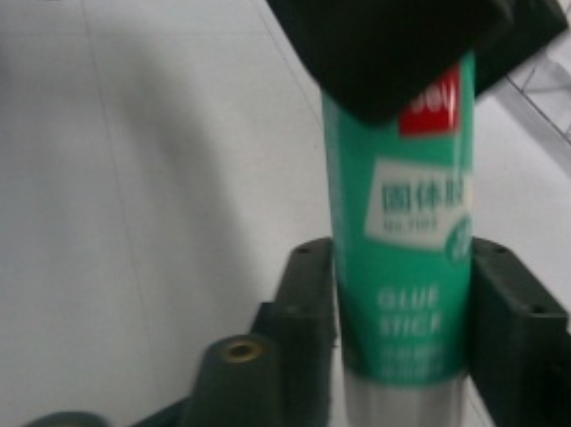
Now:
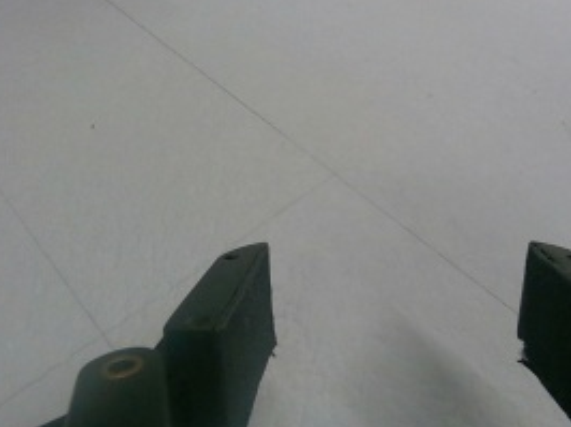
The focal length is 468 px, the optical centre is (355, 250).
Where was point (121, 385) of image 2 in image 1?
on the gripper
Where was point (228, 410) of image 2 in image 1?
on the gripper
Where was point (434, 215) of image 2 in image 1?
out of view
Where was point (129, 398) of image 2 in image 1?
on the gripper
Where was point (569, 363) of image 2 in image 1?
on the gripper
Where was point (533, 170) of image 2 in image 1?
out of view
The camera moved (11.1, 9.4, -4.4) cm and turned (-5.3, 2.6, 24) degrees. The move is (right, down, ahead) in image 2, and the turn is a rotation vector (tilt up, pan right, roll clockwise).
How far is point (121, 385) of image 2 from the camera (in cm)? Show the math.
Match in image 1: it moves with the camera, so can't triangulate
Depth ≈ 6.2 cm
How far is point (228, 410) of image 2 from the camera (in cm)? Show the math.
Match in image 1: it moves with the camera, so can't triangulate
Depth ≈ 7.0 cm
